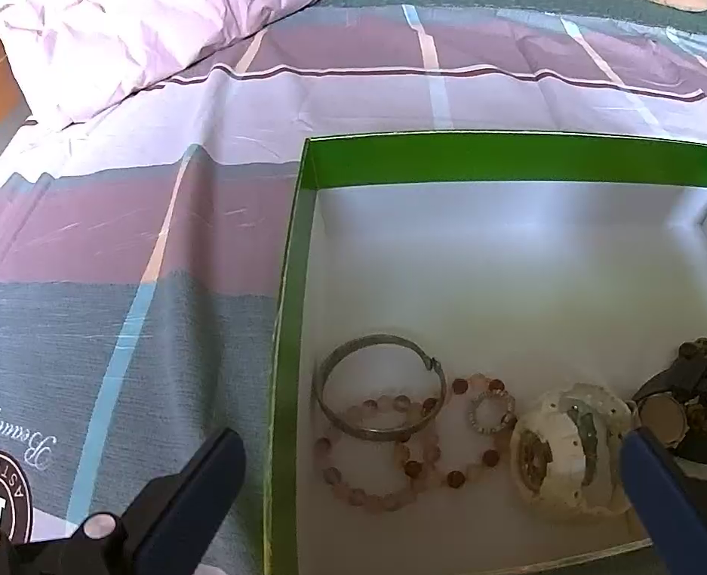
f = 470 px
Taking depth into account, the spot at pixel x=258, y=320 and the spot at pixel x=234, y=295 are 25 millimetres apart.
Measured point to point, the spot at pixel x=462, y=520 and the spot at pixel x=185, y=242 are 227 millimetres apart.
The estimated depth of the spot at pixel x=539, y=289 from the camera is 248 millimetres.
The range from the camera to the spot at pixel x=462, y=520 is 179 millimetres.
The z-distance from the camera to the spot at pixel x=185, y=242 is 285 millimetres.
Of the two, the spot at pixel x=234, y=295 and the spot at pixel x=318, y=40, the farther is the spot at pixel x=318, y=40.
Given the spot at pixel x=369, y=119 and the spot at pixel x=258, y=320, the farther one from the lens is the spot at pixel x=369, y=119.
